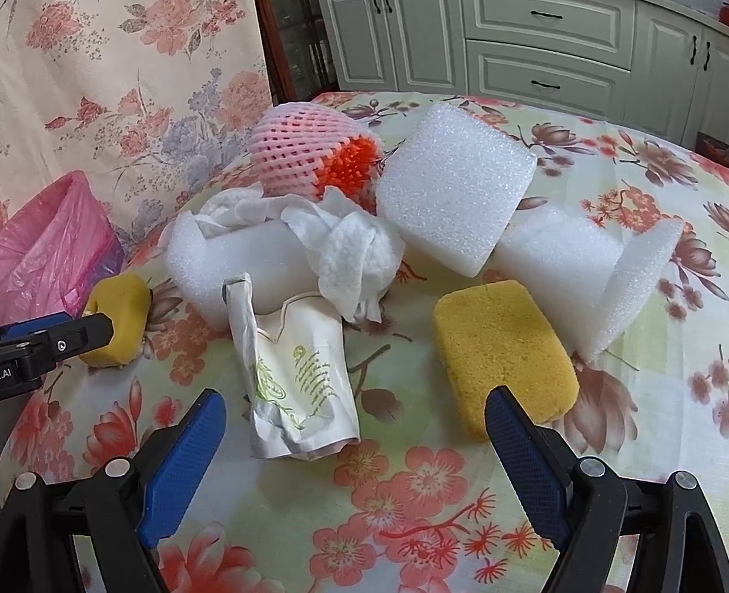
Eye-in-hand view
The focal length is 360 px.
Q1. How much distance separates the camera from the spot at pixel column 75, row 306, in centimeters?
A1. The depth is 24.5 centimeters.

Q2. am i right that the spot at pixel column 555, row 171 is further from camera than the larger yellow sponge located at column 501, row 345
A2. Yes.

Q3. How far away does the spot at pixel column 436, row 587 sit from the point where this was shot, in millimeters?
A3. Maybe 109 millimeters.

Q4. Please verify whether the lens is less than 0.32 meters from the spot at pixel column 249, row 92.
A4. No.

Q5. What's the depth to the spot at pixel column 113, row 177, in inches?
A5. I'd estimate 17.0 inches.

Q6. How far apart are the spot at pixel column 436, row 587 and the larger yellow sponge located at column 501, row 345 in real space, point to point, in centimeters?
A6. Roughly 10.5 centimeters in a straight line.

